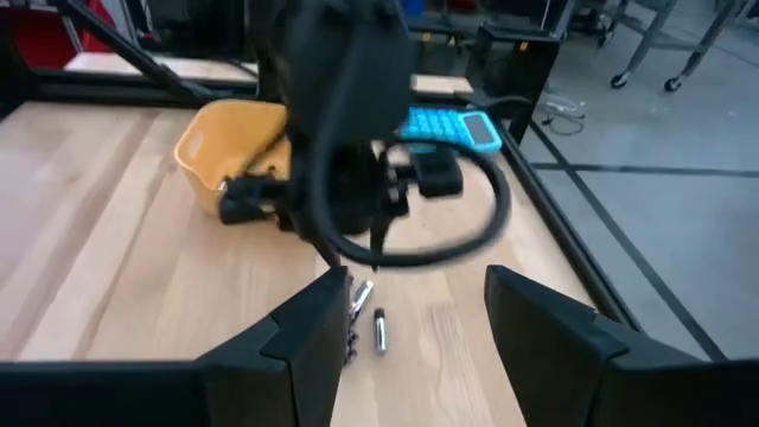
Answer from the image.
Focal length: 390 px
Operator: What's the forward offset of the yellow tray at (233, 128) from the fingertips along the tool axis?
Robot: 403 millimeters.
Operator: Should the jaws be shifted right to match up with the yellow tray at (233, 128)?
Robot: Nope.
